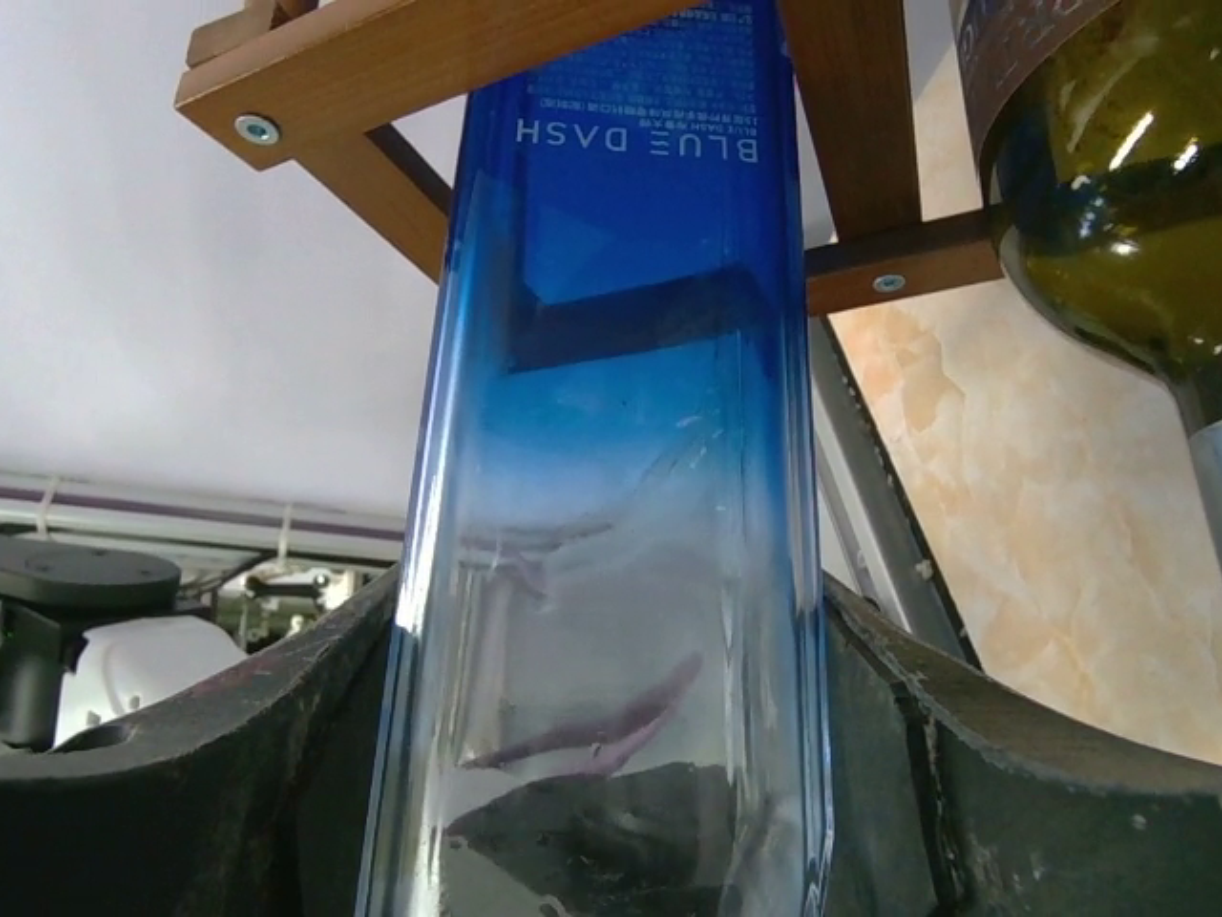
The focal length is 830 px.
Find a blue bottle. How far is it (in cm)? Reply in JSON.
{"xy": [602, 788], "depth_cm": 10.2}
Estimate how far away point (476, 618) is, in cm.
10.9
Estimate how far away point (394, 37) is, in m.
0.13
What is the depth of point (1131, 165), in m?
0.12
